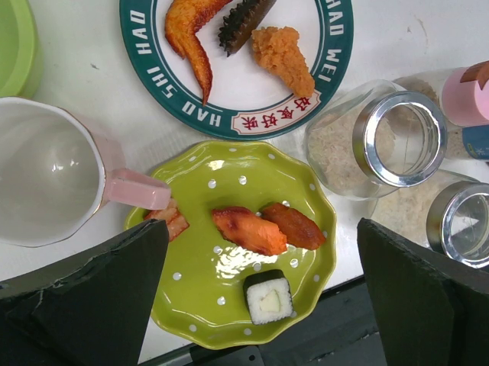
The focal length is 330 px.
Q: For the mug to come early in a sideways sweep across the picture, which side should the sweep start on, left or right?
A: left
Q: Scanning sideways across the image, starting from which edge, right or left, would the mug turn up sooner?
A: left
